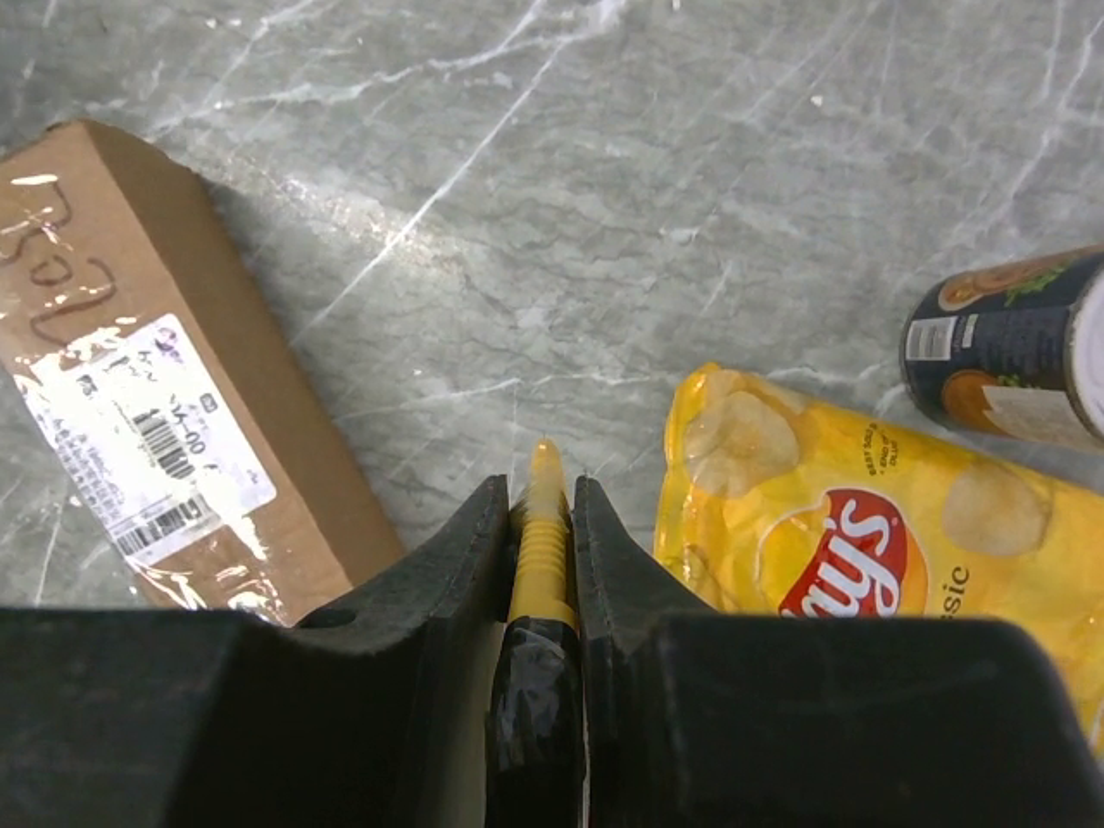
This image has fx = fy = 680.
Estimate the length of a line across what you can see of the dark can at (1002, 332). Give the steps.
True span ≈ 6.4 cm
Opposite edges: (1002, 266), (1002, 433)
Span in pixels = 433 - 266 = 167 px
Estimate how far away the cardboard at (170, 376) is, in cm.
25.4
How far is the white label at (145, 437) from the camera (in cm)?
24.3
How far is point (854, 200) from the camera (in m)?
0.31
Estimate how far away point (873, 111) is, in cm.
30.3
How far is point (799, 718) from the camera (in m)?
0.03
